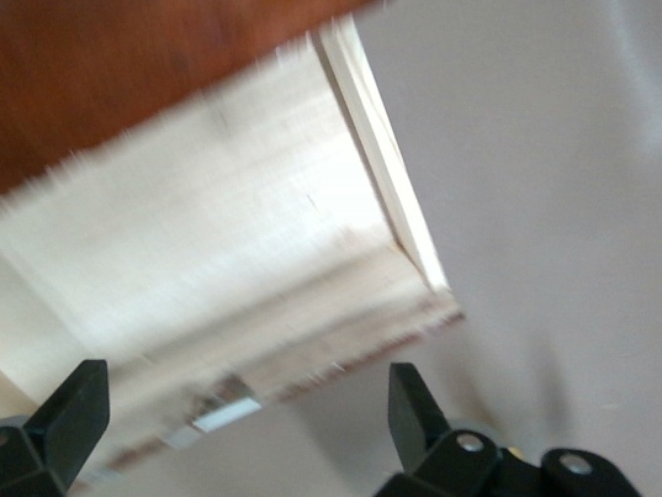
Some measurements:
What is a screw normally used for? A screw is normally used to fasten parts together.
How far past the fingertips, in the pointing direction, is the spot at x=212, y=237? roughly 20.7 centimetres
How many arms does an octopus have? Eight
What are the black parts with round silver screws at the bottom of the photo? Gripper fingers
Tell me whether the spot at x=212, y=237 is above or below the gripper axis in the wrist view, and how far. up 2.0 centimetres
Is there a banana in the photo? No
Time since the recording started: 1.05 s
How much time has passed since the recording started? 1.05 s have passed since the recording started.
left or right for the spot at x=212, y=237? left
